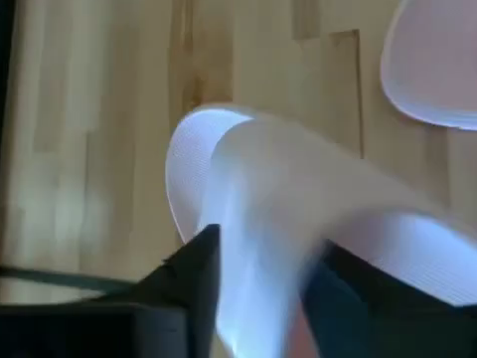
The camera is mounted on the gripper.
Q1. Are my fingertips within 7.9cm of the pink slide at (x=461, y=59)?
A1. nope

